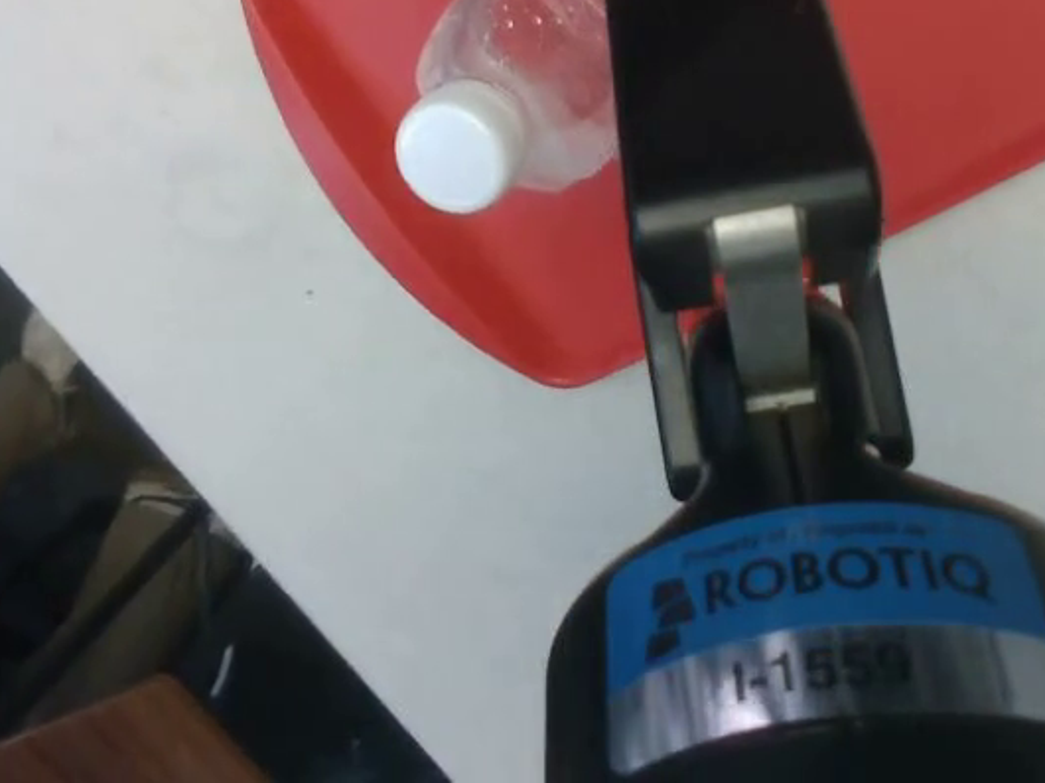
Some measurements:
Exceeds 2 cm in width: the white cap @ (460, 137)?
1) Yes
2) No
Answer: 1) Yes
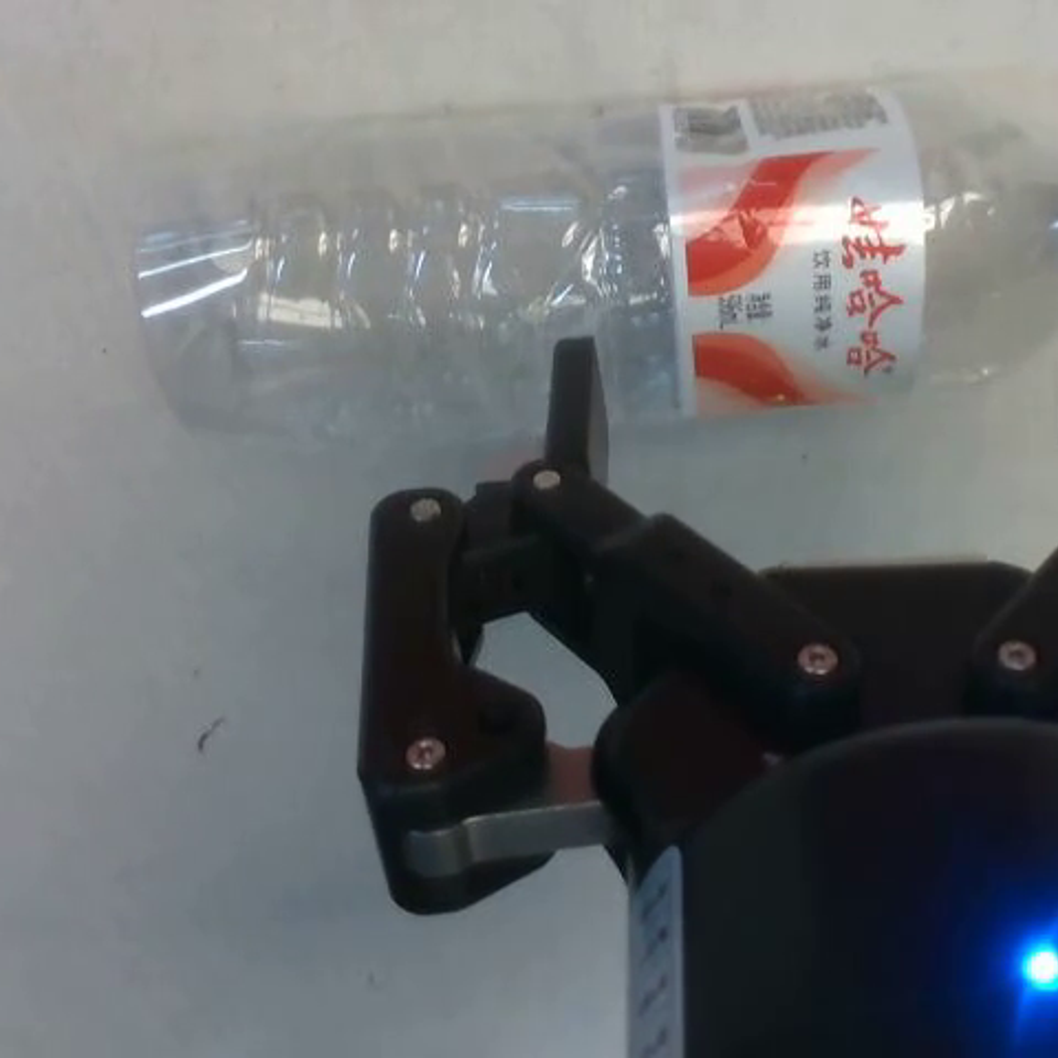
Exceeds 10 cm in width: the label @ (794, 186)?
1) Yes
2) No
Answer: 2) No
